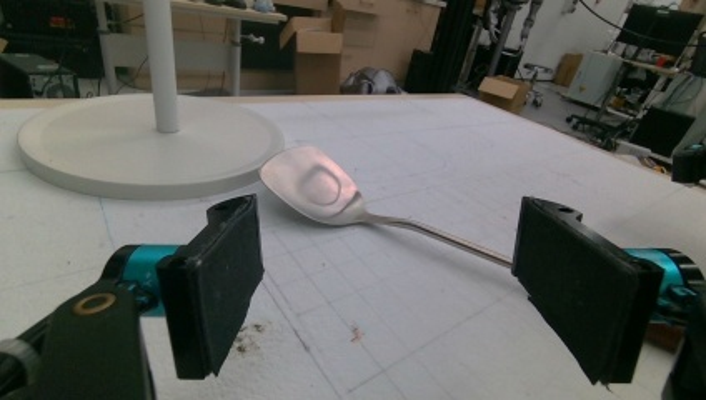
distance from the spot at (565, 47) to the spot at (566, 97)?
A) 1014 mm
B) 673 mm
B
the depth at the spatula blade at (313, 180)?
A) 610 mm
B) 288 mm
B
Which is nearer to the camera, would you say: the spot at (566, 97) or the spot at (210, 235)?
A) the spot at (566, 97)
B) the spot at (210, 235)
B
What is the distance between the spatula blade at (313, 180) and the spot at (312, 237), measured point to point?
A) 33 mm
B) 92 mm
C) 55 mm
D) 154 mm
C
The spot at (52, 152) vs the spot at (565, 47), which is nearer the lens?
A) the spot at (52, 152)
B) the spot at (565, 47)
A
